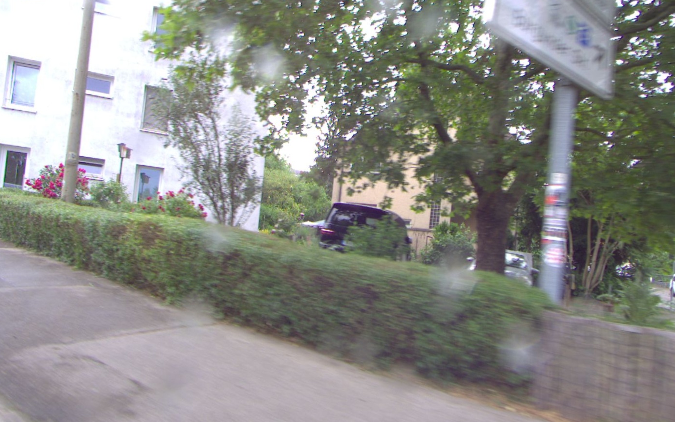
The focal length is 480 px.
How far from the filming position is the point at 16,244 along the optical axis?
11.0 m

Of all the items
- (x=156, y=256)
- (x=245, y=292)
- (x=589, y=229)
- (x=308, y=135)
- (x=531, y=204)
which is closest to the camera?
(x=245, y=292)

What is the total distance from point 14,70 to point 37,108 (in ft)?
4.66

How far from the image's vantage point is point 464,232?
29.3 metres

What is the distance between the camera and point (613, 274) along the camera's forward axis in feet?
70.5

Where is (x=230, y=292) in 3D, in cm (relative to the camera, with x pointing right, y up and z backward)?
(-127, -94, -578)

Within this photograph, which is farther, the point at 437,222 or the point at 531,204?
the point at 437,222

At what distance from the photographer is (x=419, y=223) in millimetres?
28399

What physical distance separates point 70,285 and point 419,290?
5306 millimetres

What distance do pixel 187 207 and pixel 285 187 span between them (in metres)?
33.3

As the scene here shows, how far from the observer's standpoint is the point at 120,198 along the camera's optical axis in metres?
12.0

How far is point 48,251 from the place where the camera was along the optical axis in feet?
31.8

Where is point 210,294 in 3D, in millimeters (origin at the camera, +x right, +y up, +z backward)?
(-1598, -1021, -6111)

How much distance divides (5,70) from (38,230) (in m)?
9.11

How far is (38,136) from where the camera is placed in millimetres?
16334

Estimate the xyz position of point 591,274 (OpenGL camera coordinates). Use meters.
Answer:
(11.29, -2.70, -20.56)

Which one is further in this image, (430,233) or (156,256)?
(430,233)

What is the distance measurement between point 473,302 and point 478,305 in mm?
57

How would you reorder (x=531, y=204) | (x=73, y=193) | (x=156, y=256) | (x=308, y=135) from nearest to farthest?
(x=156, y=256) → (x=73, y=193) → (x=308, y=135) → (x=531, y=204)

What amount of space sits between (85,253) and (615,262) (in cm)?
2156

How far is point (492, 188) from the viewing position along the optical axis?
25.3 ft

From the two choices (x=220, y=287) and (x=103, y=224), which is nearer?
(x=220, y=287)

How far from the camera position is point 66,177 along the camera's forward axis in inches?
435
